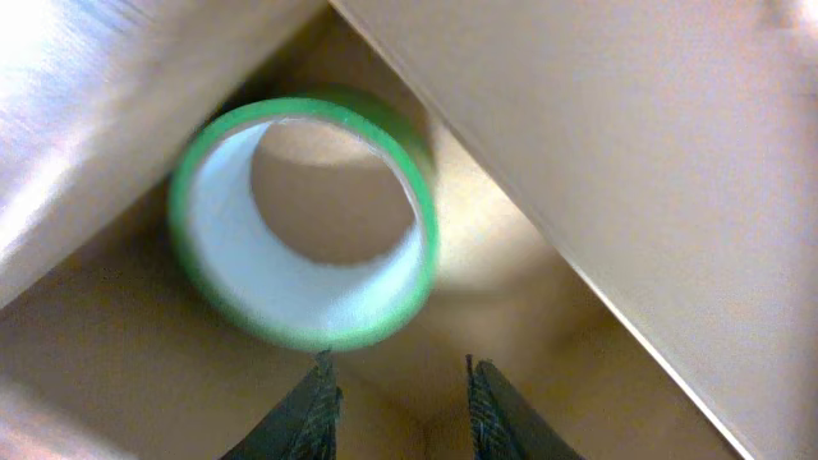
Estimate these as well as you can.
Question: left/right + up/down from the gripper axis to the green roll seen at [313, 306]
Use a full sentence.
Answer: Aligning the claw with the green roll seen at [313, 306] in the gripper's own frame takes 3.9 centimeters to the left and 3.1 centimeters down.

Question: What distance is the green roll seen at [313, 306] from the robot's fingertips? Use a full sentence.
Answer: From the fingertips, the distance to the green roll comes to 8.8 centimeters.

